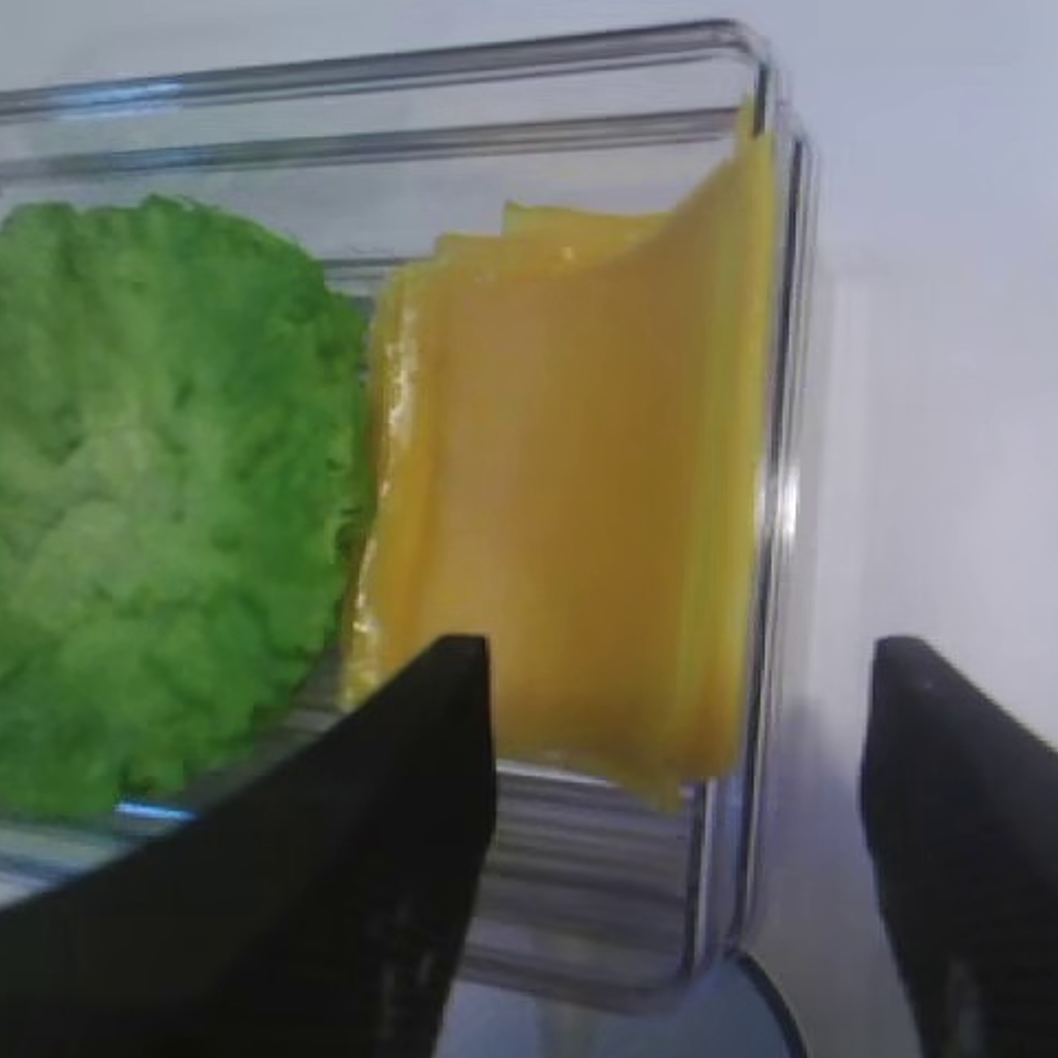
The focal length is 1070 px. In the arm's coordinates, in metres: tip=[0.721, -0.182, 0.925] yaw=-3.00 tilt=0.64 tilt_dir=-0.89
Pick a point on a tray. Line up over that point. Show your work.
Tray: at (616, 898)
Where the gripper would land: (718, 711)
Offset right in the picture ≈ -0.038 m
Offset up in the picture ≈ -0.036 m
Picture right, in the arm's axes = (cos(yaw), sin(yaw)) = (cos(-3.00), sin(-3.00)) = (-0.990, -0.141)
Picture up, in the arm's axes = (-sin(yaw), cos(yaw)) = (0.141, -0.990)
Move = offset right · picture right + offset up · picture up = -0.038 · (-0.990, -0.141) + (-0.036) · (0.141, -0.990) = (0.033, 0.041) m
Goal = tip + move = (0.721, -0.182) + (0.033, 0.041) = (0.754, -0.141) m
Distance to move = √(0.033² + 0.041²) = 0.053 m
Already lined up (within 0.02 m)? 0.053 ≥ 0.02, so no
